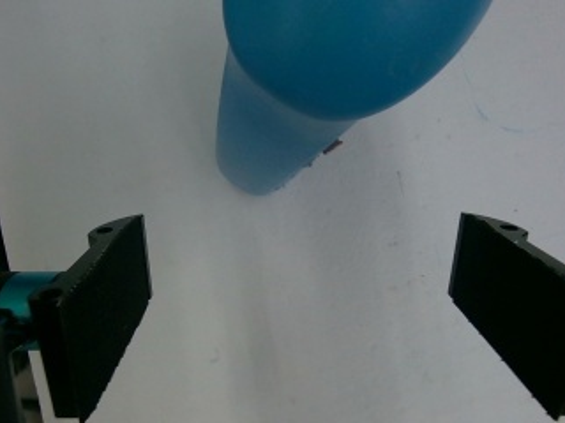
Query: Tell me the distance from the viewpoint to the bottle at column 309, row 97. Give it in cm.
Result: roughly 7.5 centimeters
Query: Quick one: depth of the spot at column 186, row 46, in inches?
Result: roughly 9.0 inches
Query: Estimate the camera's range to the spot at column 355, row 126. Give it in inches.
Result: roughly 9.6 inches
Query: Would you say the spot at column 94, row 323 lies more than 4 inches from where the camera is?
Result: no
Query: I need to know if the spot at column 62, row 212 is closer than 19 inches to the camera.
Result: yes
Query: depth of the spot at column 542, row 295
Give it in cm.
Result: roughly 7.5 centimeters
